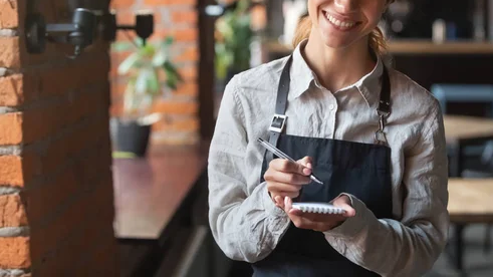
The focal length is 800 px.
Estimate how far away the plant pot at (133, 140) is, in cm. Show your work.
Edge pixels: (110, 136), (150, 136)
Real size ≈ 17.0 cm
Size in the image = 150 - 110 = 40 px
Distance from the camera = focal length × real size / size in the image = 800 × 17.0 / 40 = 340.0 cm
